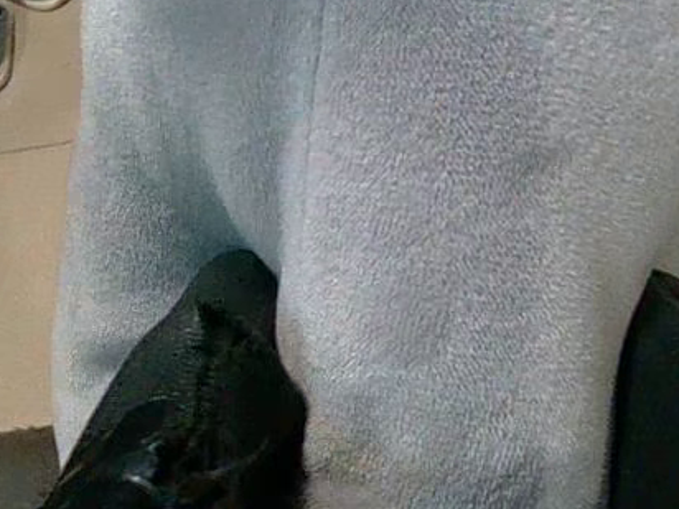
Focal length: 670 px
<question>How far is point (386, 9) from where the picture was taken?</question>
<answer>0.063 m</answer>
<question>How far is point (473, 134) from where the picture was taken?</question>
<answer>0.063 m</answer>
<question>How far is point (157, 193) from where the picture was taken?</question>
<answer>0.086 m</answer>
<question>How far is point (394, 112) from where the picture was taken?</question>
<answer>0.064 m</answer>
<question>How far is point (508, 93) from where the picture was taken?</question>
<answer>0.062 m</answer>
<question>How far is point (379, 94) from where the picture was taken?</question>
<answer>0.064 m</answer>
